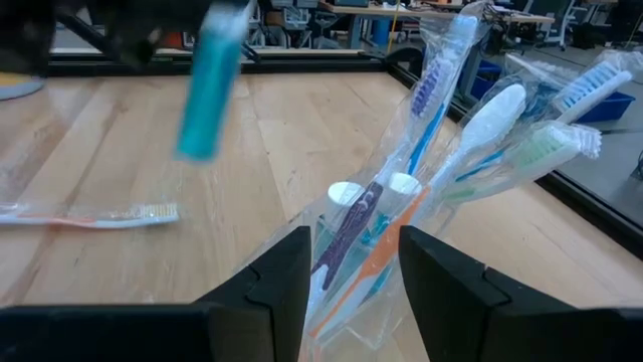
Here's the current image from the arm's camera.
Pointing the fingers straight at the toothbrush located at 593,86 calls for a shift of 5 in to the right and 2 in up.
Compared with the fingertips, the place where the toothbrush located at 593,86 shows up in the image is higher.
